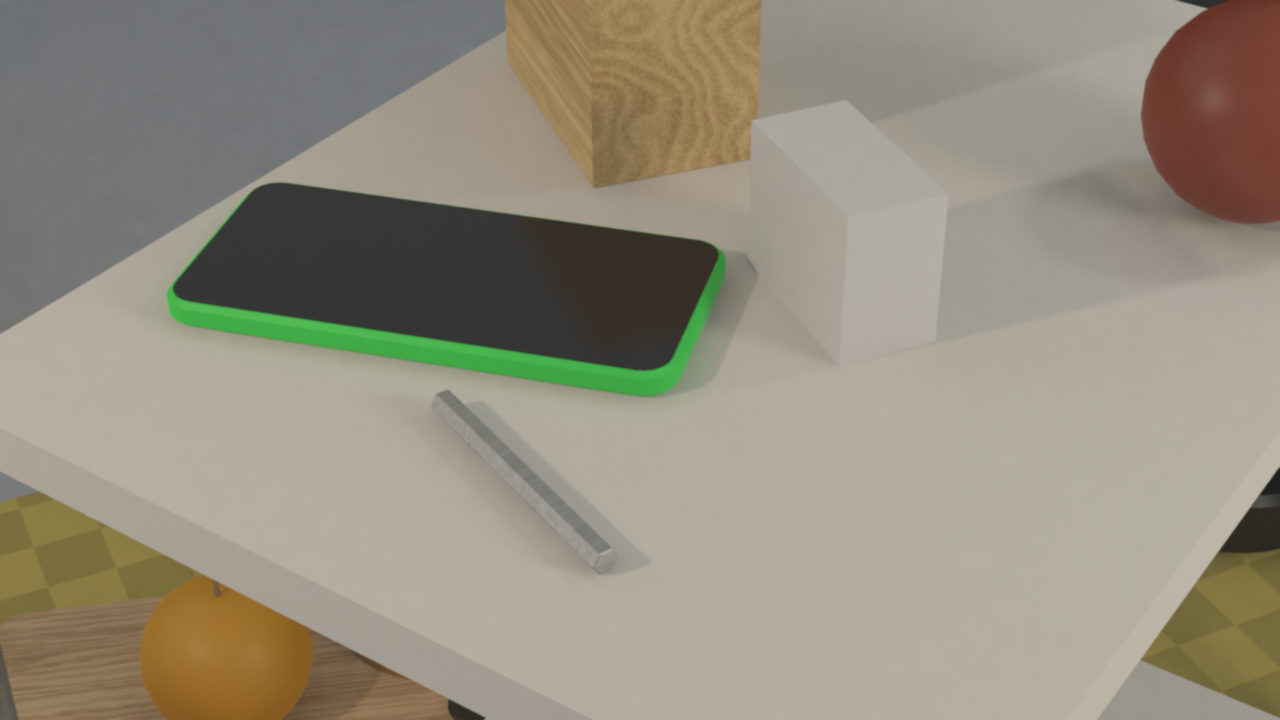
Looking at this photo, what's the depth of pixel (322, 658) (cm)? Answer in JSON.
Answer: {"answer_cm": 94.8}
please estimate depth for the phone at (454, 287)
(in cm) Answer in JSON.
Answer: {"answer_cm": 59.1}
Which lies at the greater depth: pixel (1, 0) or pixel (1130, 517)? Answer in JSON.
Answer: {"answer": "pixel (1, 0)"}
Which one is less deep in the scene, pixel (637, 217) or pixel (151, 555)? Answer in JSON.
Answer: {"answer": "pixel (637, 217)"}
the depth at pixel (560, 351) (cm)? Answer in JSON.
Answer: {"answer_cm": 56.5}
distance from camera to pixel (986, 516) (cm)? Answer in JSON.
Answer: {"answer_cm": 52.0}
